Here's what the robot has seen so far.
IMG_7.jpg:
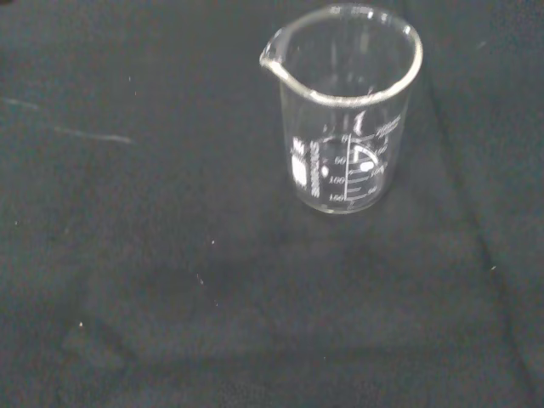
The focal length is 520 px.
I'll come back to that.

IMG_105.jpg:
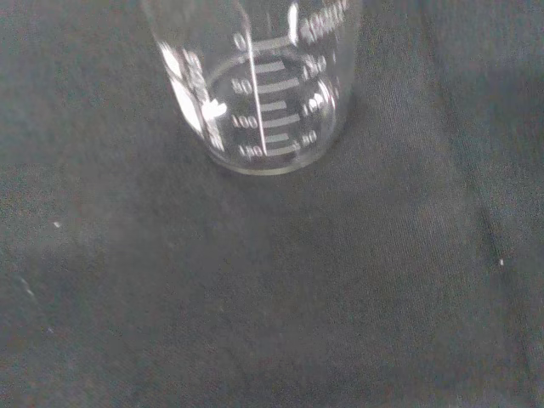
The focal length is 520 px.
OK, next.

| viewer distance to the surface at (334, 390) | 162 mm. |
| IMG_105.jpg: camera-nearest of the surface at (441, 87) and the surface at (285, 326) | The surface at (285, 326). |
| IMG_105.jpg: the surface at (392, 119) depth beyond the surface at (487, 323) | 37 mm. |
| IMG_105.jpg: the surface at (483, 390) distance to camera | 159 mm. |
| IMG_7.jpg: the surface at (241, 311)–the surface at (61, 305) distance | 101 mm. |
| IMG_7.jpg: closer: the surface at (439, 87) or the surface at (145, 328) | The surface at (145, 328). |
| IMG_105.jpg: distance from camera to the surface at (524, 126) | 201 mm. |
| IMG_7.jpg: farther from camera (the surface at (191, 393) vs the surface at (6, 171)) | The surface at (6, 171). |
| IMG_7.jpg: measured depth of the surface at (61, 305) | 292 mm. |
